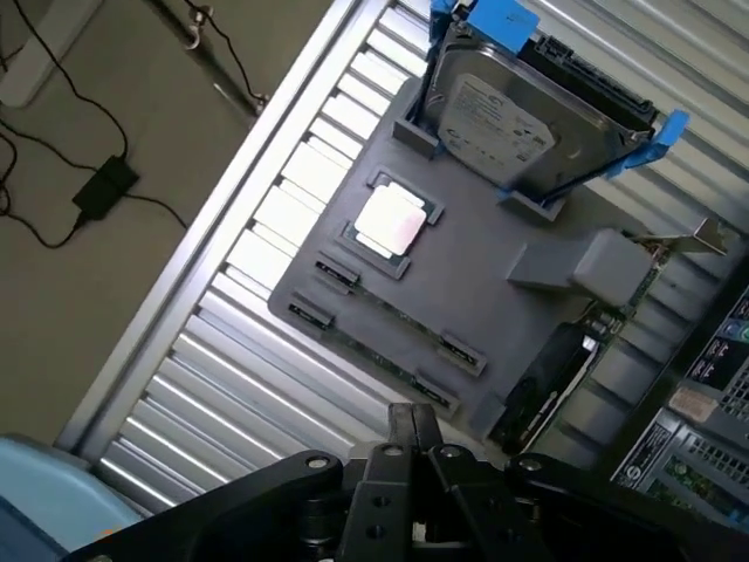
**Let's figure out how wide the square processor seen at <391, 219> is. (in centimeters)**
About 4.3 centimeters across.

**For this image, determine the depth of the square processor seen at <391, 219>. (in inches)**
About 13.0 inches.

